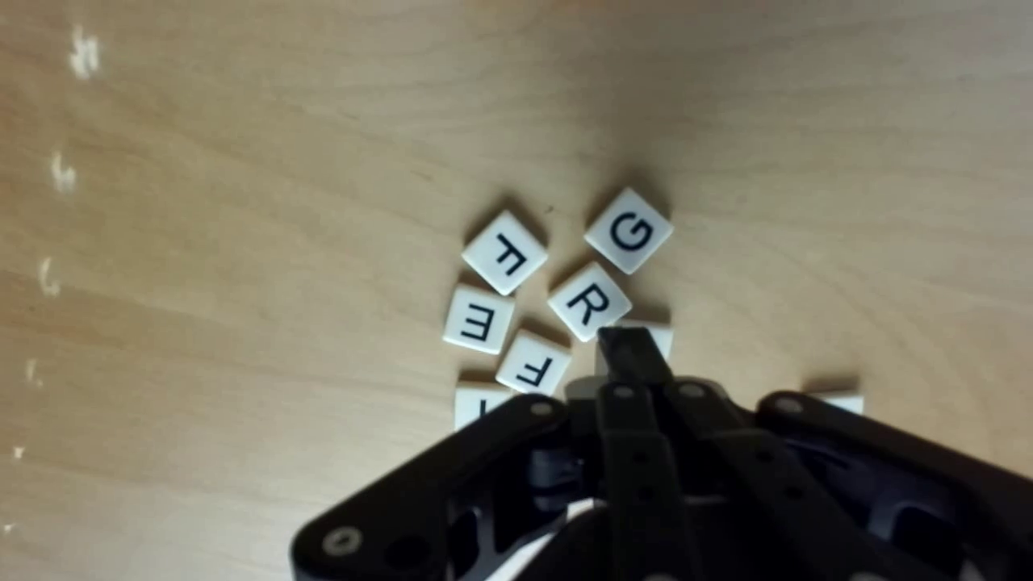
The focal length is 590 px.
Query: Do you know how wide the letter tiles is? Report lengths in cm. A rough figure will do. Return JSON.
Result: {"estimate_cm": 2}
Query: Could you tell me how far apart the letter tiles seen at (479, 319) and the table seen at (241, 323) really are? Report lengths in cm. A rough figure will do. Return JSON.
Result: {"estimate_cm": 8}
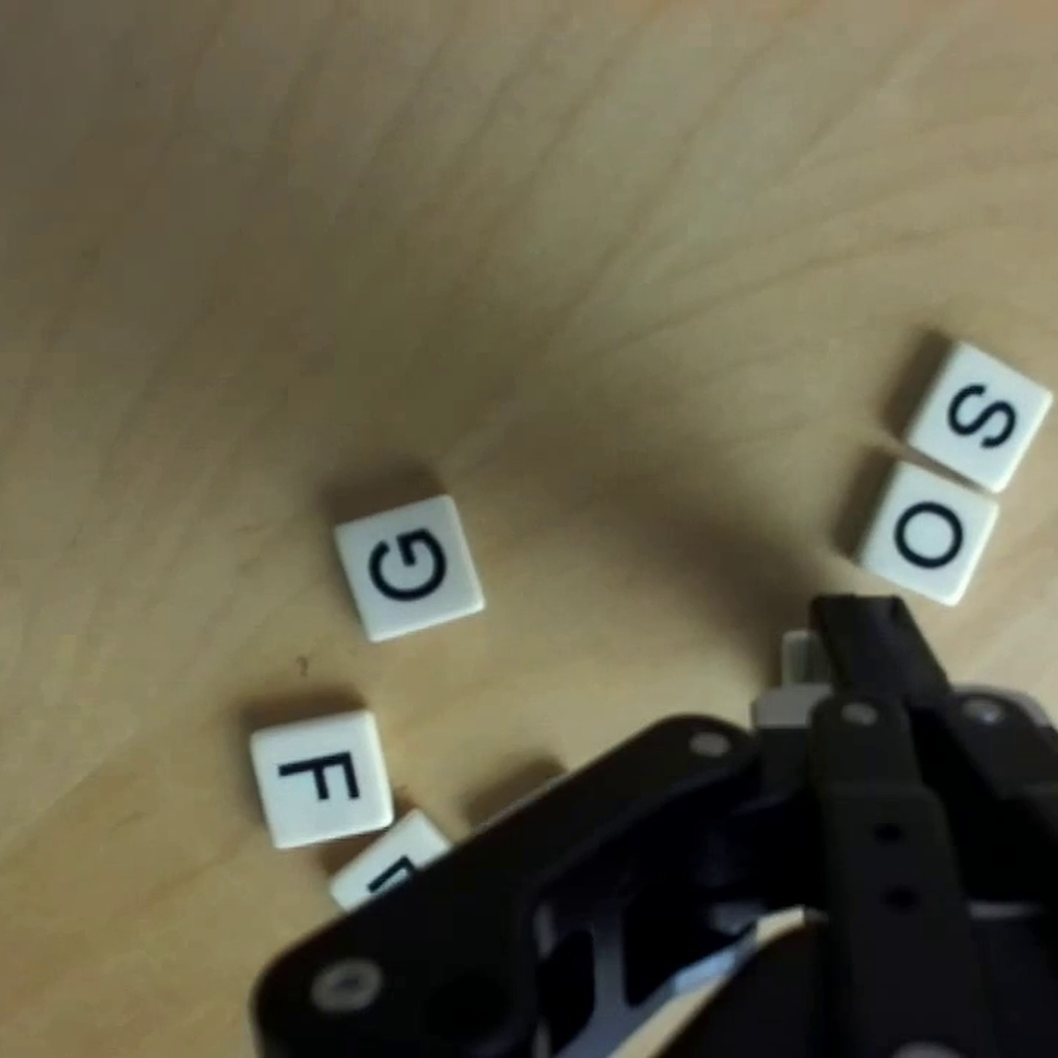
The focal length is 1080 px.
Query: Do you know how wide the little letter tile is? Report lengths in cm. A rough figure will do. Return JSON.
Result: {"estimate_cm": 2}
Query: Could you tell me how far apart the little letter tile seen at (410, 572) and the table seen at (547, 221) really are? Report lengths in cm. A rough figure will do. Return JSON.
Result: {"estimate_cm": 6}
